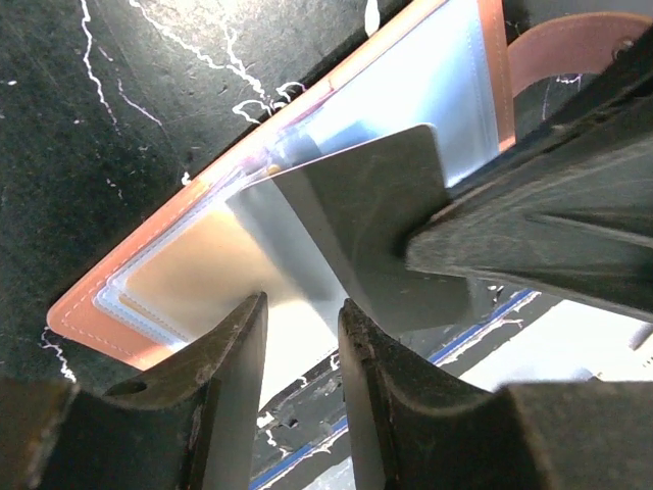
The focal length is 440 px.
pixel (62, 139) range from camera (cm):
9.5
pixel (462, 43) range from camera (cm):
13.6
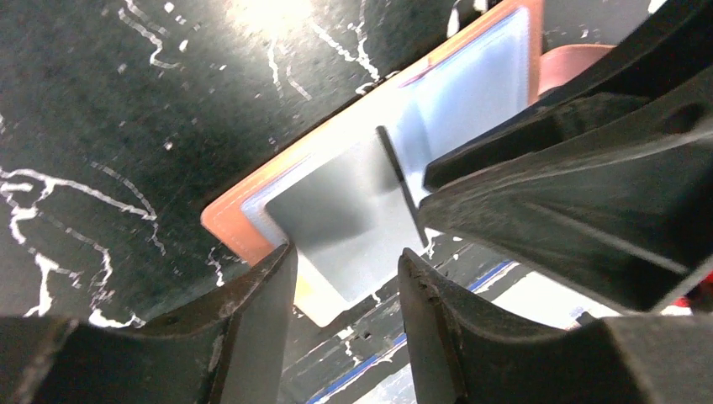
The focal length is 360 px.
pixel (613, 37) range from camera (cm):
19.7
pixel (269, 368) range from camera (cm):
10.1
